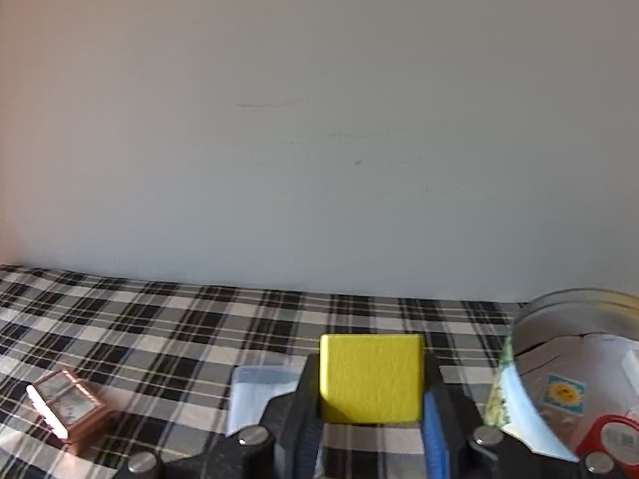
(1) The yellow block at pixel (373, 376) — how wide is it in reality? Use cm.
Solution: It measures about 2.7 cm.
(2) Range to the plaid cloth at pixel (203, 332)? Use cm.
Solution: 29.9 cm or so.
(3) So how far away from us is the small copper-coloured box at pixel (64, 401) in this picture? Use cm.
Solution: I'd estimate 17.4 cm.
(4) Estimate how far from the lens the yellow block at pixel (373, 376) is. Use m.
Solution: The depth is 0.095 m.
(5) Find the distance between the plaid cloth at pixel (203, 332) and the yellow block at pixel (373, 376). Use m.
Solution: Estimated: 0.252 m.
